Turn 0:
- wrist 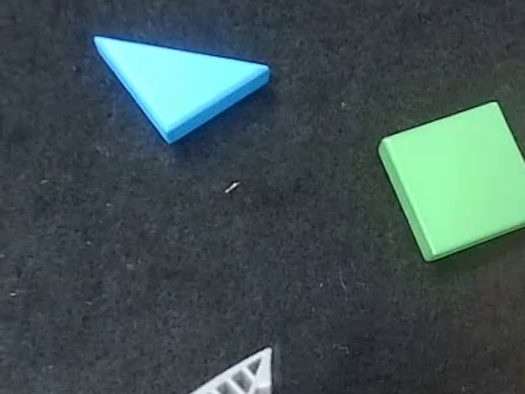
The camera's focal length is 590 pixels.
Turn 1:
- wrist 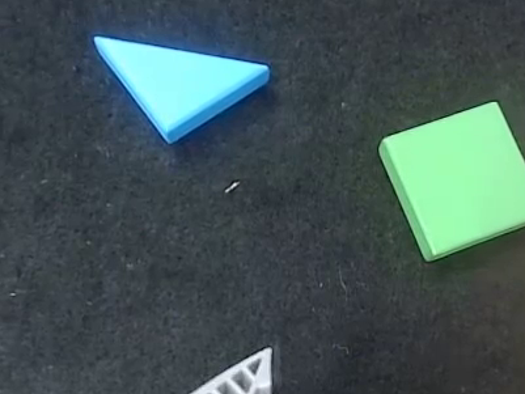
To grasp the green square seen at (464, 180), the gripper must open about 4 cm.
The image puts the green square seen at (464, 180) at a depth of 16 cm.
